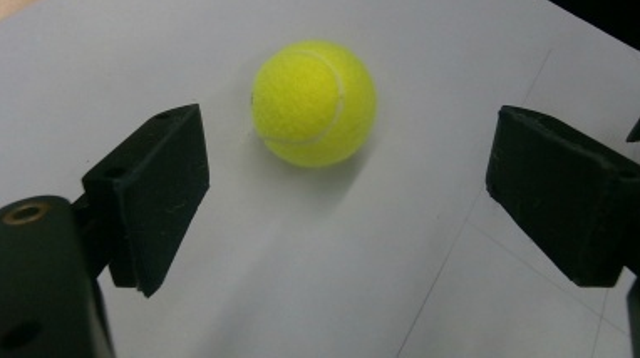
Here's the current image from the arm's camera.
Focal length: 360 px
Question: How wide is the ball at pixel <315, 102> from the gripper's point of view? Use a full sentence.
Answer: Width-wise, the ball at pixel <315, 102> comes in at 2.4 inches.

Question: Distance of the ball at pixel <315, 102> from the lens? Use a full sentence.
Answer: In this image, the depth of the ball at pixel <315, 102> is roughly 6.5 inches.

